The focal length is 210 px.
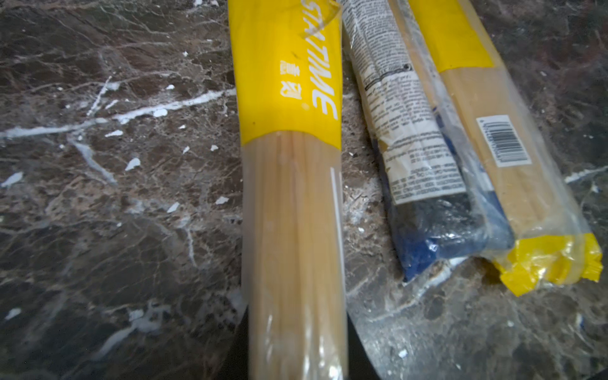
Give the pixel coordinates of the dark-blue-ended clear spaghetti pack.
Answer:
(437,230)

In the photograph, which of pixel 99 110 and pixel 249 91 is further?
pixel 99 110

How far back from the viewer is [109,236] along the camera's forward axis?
0.111m

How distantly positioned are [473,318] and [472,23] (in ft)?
0.768

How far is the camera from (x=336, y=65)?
0.388 feet

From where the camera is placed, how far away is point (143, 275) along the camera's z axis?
0.108m

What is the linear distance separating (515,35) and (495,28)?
0.090 feet

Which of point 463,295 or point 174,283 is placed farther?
point 463,295

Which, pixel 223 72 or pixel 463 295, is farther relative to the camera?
pixel 223 72

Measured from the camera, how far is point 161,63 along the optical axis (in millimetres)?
154

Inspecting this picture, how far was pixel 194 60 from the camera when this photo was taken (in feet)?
0.526

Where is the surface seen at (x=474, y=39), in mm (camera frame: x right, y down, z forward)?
(157, -120, 190)

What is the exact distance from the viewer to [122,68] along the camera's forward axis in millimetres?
147

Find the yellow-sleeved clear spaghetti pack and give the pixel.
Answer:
(289,82)

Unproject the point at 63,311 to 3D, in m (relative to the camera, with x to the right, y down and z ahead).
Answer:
(-0.107, 0.055, 0.098)

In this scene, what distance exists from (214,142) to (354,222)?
4.05 inches

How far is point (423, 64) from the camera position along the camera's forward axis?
15.3 cm

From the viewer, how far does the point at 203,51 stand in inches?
6.47

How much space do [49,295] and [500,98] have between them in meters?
0.301
